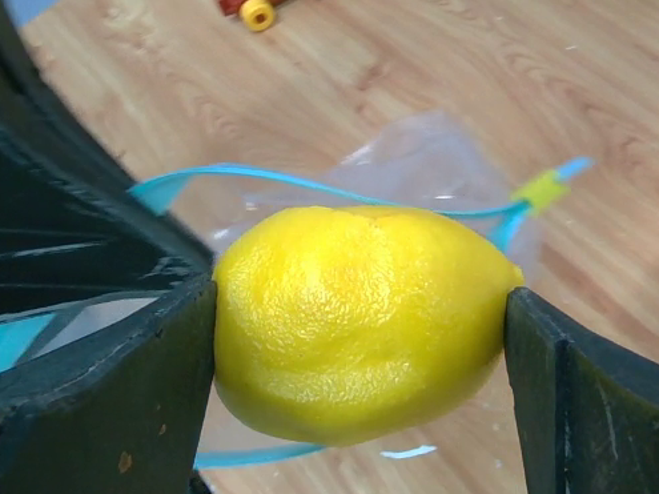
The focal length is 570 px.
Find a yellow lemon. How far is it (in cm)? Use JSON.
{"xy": [364, 289], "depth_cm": 12.6}
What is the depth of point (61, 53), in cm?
54.3
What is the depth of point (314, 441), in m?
0.131
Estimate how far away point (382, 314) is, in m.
0.125
